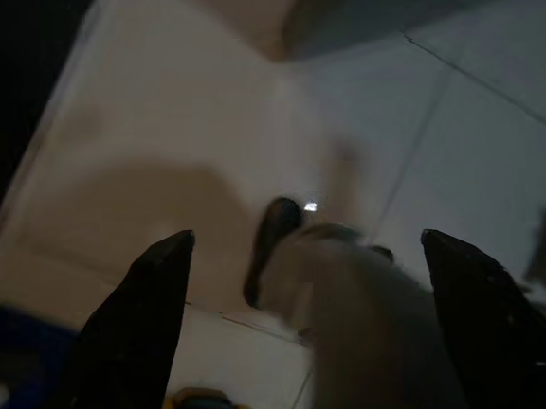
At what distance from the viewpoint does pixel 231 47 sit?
1.977 ft

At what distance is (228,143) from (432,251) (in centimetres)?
53.1

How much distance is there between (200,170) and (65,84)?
229 millimetres

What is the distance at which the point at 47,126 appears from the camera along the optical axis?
1.881 feet

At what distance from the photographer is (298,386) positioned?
2.278ft

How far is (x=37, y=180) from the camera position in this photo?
22.88 inches

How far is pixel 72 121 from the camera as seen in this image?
579 millimetres

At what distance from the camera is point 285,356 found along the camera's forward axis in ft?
2.234

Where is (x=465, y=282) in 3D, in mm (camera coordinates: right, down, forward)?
(46, 19, 90)

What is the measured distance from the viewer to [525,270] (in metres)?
0.735

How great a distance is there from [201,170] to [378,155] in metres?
0.294

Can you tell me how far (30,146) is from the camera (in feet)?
1.879

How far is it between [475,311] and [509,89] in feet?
2.394

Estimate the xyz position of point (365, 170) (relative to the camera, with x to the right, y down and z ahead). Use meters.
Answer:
(0.154, -0.056, 0.637)

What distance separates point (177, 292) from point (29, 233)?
1.951 ft

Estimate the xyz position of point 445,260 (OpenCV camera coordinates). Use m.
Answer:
(0.046, 0.015, 0.101)

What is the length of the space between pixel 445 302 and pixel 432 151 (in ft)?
2.033

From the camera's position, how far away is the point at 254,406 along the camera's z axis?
0.676 meters
